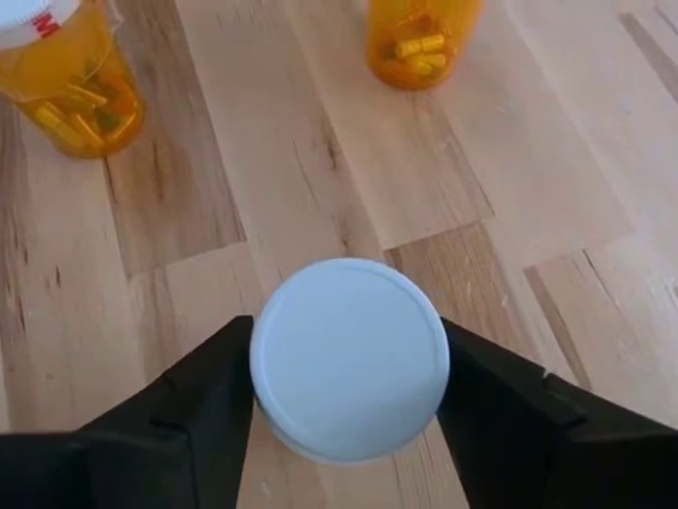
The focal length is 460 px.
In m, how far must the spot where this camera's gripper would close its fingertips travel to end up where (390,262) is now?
0.06

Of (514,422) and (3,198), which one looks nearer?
(514,422)

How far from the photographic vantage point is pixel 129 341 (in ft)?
0.48

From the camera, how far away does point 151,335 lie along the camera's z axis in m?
0.15

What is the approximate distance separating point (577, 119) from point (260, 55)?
12.9 centimetres

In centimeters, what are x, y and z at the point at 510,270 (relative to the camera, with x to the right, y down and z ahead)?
(5.9, 0.6, 16.3)

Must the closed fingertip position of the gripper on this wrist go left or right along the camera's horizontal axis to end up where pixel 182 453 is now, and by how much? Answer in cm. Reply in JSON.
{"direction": "left", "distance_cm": 2.2}

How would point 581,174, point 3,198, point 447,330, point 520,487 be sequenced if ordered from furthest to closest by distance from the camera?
point 581,174
point 3,198
point 447,330
point 520,487

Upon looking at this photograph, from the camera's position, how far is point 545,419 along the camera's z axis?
2.50 inches

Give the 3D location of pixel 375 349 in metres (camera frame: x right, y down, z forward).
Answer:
(0.006, 0.017, 0.081)

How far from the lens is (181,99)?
0.18 m

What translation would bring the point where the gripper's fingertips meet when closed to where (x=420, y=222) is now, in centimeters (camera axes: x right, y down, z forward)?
(2.7, -3.0, 5.7)

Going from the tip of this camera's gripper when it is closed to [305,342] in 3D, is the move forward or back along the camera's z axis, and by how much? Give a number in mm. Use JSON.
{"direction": "back", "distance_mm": 29}

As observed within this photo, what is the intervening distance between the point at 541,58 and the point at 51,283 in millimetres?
209

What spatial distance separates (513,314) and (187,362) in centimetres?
11.6

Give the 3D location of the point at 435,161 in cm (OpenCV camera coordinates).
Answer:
(3.6, -3.5, 17.6)

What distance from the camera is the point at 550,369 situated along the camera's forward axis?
15.3cm

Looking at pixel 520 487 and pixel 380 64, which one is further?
pixel 380 64

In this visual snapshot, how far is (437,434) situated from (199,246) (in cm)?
9.9

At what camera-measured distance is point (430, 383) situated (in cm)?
8.1

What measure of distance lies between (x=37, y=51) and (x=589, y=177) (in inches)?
7.35

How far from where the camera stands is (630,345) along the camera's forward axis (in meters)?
0.16

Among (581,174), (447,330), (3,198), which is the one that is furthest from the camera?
(581,174)

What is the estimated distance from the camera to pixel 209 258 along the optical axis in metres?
0.16

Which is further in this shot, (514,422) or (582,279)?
(582,279)

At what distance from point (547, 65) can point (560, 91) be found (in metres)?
0.01

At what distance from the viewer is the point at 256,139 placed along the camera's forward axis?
0.569ft
